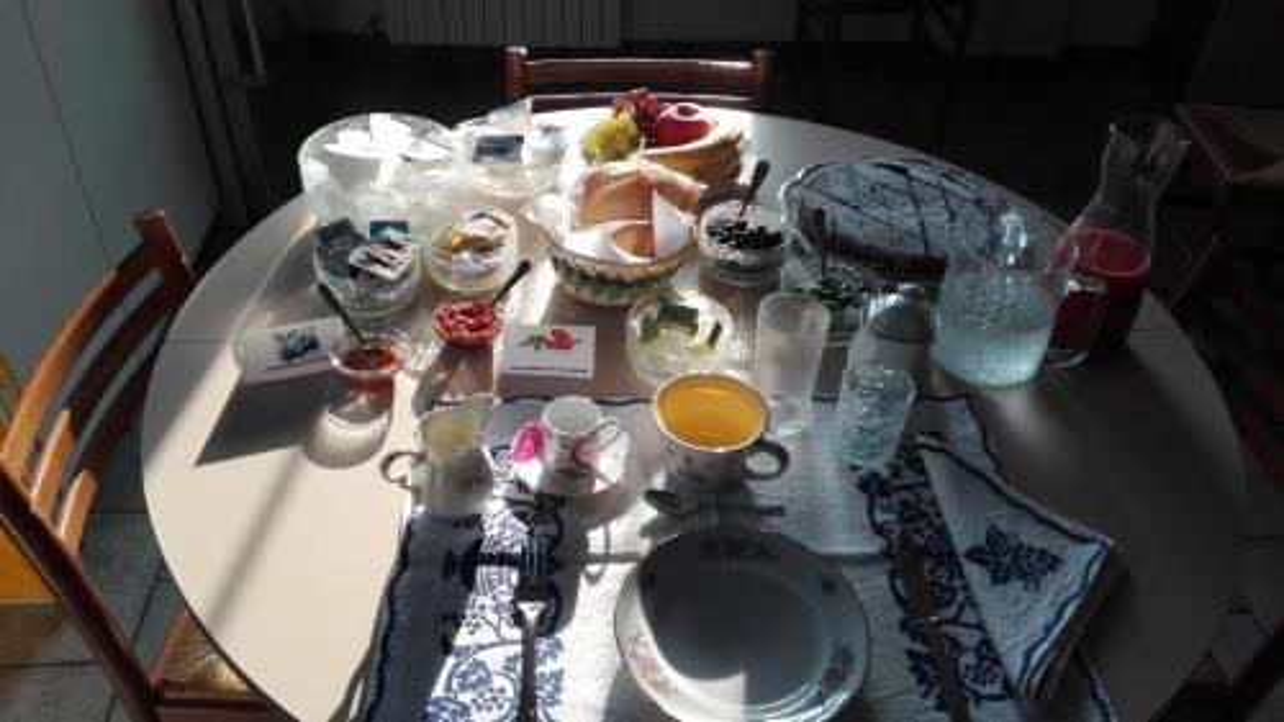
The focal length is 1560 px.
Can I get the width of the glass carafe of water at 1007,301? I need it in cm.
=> 15.2
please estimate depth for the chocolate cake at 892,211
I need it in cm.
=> 166.4
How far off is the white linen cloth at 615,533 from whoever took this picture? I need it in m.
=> 1.346
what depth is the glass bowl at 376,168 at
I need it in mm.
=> 1669
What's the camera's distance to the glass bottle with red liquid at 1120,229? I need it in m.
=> 1.537
